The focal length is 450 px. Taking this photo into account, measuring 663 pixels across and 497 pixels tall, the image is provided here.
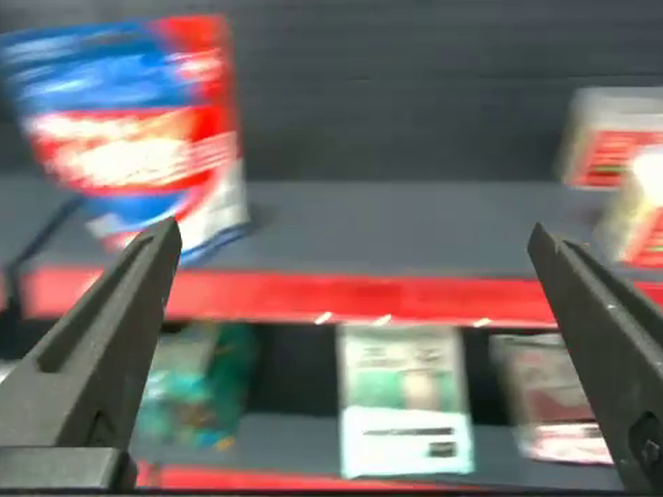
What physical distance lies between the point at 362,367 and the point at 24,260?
1.443 feet

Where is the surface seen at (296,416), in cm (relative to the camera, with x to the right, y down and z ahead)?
(-5.4, 26.0, 69.4)

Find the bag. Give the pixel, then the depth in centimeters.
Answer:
(131, 130), 32.7 centimeters

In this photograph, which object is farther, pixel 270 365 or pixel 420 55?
pixel 270 365

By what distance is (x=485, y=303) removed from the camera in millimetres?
373

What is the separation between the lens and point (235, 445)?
2.153 ft

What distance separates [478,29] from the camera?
0.55 meters

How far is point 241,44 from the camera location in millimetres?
576

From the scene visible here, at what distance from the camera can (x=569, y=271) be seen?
4.34 inches

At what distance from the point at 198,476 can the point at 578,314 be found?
650 millimetres

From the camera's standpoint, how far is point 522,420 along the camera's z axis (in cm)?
67.1

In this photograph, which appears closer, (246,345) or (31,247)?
(31,247)

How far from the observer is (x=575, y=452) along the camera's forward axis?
2.067 feet

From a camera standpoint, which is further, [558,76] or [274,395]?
[274,395]

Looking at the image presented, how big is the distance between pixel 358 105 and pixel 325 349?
1.350 feet

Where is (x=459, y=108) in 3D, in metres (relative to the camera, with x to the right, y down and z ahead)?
(0.166, -0.182, 0.596)

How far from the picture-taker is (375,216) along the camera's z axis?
0.43m

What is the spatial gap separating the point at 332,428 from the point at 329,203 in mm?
388
